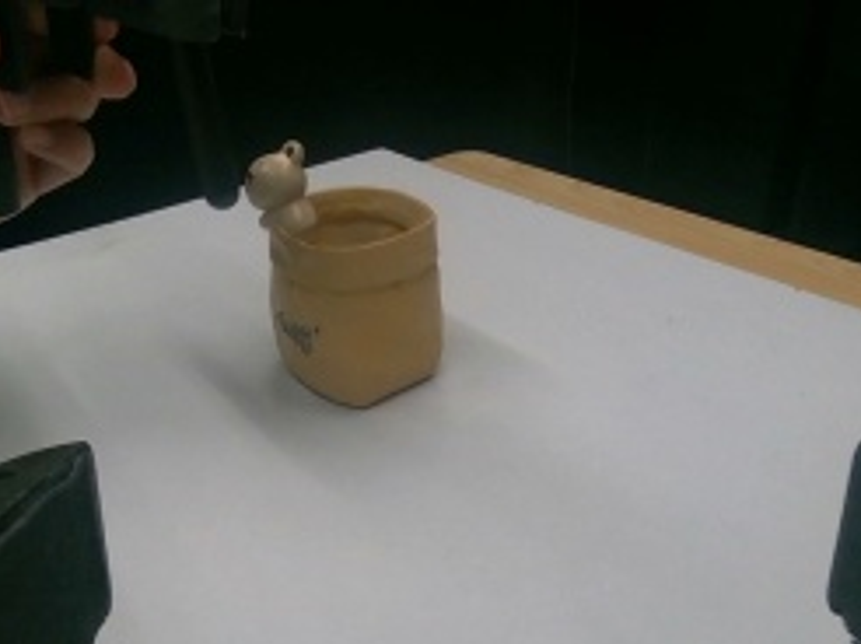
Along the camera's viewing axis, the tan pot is 0.314 metres out.
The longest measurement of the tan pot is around 0.105 metres.
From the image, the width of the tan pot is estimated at 0.075 metres.
